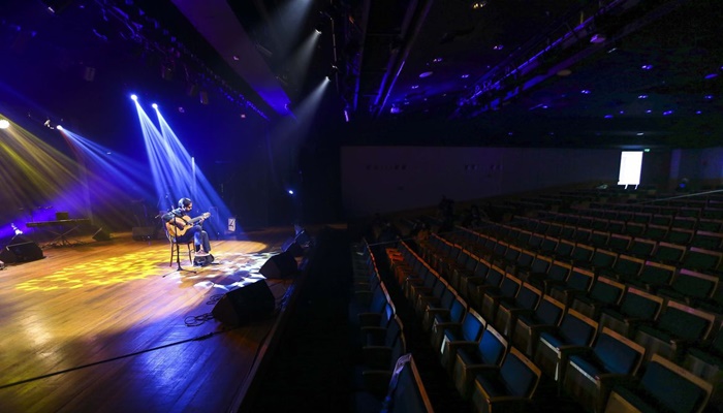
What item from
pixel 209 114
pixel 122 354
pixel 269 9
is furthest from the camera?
pixel 209 114

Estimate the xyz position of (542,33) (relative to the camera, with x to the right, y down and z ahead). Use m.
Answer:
(2.18, -2.08, 3.82)

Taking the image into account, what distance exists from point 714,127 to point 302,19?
11794 mm

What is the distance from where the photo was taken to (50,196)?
6.83 meters

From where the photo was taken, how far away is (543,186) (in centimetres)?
988

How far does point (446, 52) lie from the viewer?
13.0ft

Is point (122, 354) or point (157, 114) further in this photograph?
point (157, 114)

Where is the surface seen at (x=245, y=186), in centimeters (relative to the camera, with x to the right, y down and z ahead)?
(-291, -50, 796)

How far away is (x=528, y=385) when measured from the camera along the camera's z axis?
4.97ft

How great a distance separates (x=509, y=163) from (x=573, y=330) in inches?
331

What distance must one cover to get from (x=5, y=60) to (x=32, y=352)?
10.8 ft

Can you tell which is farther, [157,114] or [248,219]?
[248,219]

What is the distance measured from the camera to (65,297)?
3.28 m

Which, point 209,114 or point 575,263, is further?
point 209,114

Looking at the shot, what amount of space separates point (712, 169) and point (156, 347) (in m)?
15.2

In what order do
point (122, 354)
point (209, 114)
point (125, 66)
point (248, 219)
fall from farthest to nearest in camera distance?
point (248, 219) > point (209, 114) > point (125, 66) > point (122, 354)

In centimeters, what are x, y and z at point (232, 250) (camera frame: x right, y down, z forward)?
(-227, 77, 560)

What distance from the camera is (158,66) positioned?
3.80 m

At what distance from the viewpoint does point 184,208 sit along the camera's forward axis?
175 inches

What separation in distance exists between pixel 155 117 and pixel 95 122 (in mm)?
1117

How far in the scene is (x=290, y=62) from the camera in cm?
435

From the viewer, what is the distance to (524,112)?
751 centimetres

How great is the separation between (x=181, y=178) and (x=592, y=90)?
906 centimetres
